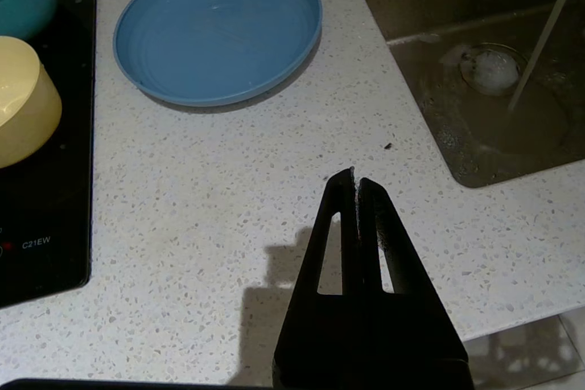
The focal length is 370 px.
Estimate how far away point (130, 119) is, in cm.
33.7
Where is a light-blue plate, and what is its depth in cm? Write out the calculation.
Location: (217, 42)
Opposite edges: (113, 49), (314, 49)
Span in pixels = 314 − 113 = 201 px
Real span ≈ 19.1 cm
Distance from the camera = focal length × real span / span in pixels = 370 × 19.1 / 201 = 35.2 cm
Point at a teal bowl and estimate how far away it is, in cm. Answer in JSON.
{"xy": [3, 10], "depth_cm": 33.8}
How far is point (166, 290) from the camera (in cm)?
27.1
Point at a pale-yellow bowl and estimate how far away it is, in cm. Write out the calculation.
Location: (0, 101)
Opposite edges: (6, 36), (6, 166)
Span in pixels = 166 − 36 = 130 px
Real span ≈ 11.2 cm
Distance from the camera = focal length × real span / span in pixels = 370 × 11.2 / 130 = 31.9 cm
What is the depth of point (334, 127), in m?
0.32
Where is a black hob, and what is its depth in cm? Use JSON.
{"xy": [20, 240], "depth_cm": 28.4}
